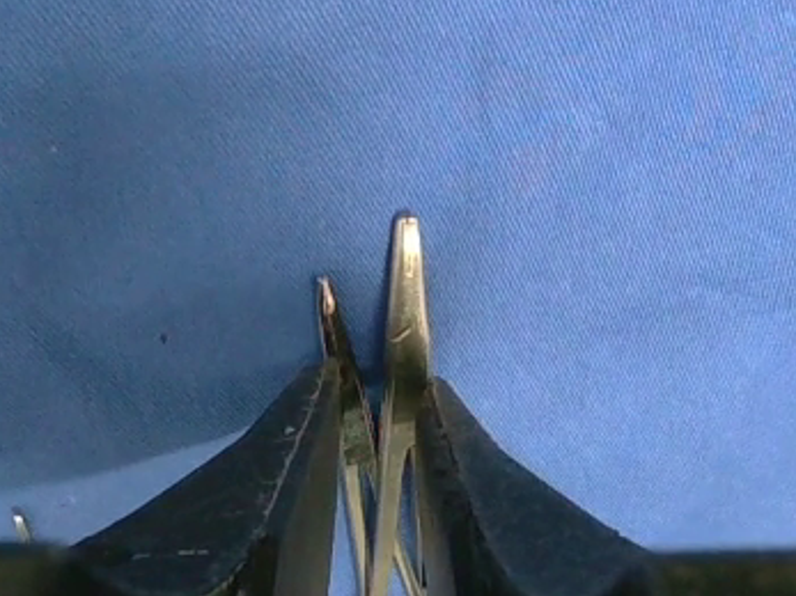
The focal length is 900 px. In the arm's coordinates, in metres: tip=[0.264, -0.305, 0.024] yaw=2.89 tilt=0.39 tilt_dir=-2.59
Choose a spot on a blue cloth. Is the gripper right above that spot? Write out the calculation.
Blue cloth: at (83, 30)
Spot straight below the gripper: (371, 386)
Offset right in the image ≈ -0.035 m
Offset up in the image ≈ 0.064 m
Image right, in the arm's axes = (cos(yaw), sin(yaw)) = (cos(2.89), sin(2.89)) = (-0.969, 0.249)
Image up, in the arm's axes = (-sin(yaw), cos(yaw)) = (-0.249, -0.969)
Move = offset right × image right + offset up × image up = -0.035 × (-0.969, 0.249) + 0.064 × (-0.249, -0.969) = (0.018, -0.071) m
Target = tip + move = (0.264, -0.305) + (0.018, -0.071) = (0.282, -0.376) m
Distance to move = √(0.018² + (-0.071)²) = 0.073 m
Lined up (within 0.02 m)? 0.073 ≥ 0.02, so no
